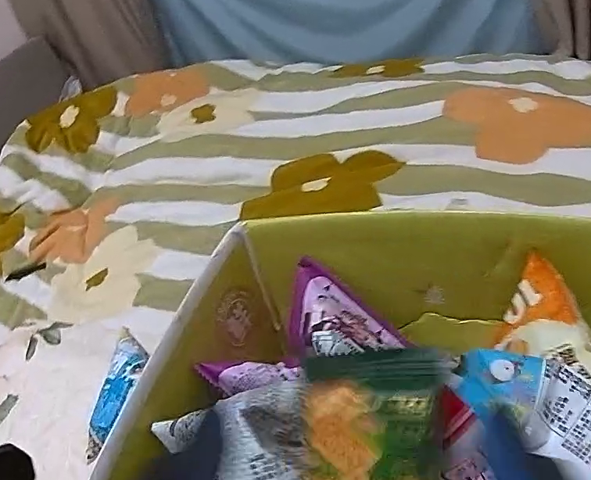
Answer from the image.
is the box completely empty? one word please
no
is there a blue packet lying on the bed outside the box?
yes, to the left of it
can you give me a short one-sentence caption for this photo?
an open box of colorful packets sits on a bed with a striped, flowered cover.
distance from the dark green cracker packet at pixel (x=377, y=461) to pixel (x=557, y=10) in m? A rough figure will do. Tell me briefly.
~1.21 meters
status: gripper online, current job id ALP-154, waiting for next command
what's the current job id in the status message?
ALP-154
